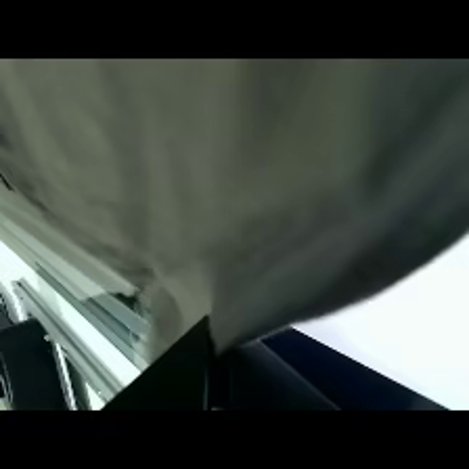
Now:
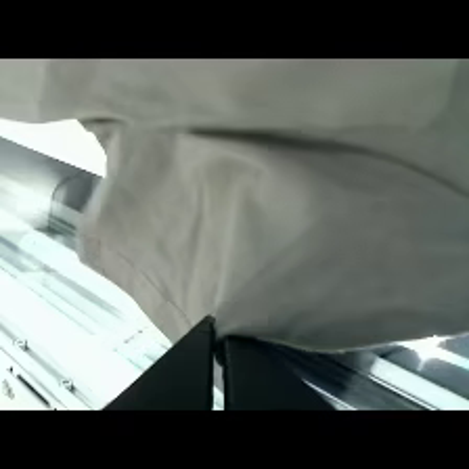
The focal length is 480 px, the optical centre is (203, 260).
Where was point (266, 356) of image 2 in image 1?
on the gripper
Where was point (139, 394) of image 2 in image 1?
on the gripper
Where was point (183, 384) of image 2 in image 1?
on the gripper
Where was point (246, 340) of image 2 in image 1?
on the gripper
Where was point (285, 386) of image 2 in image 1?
on the gripper
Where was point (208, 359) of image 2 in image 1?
on the gripper
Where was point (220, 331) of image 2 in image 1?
on the gripper
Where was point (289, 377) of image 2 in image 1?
on the gripper
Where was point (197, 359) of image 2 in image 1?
on the gripper
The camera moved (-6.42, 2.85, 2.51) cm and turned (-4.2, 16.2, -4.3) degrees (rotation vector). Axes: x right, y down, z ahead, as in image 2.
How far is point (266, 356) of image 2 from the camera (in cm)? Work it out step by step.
Same point in image 1: it moves with the camera, so can't triangulate
Estimated depth ≈ 13.0 cm
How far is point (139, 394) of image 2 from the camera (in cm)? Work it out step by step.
Same point in image 1: it moves with the camera, so can't triangulate
Estimated depth ≈ 10.7 cm
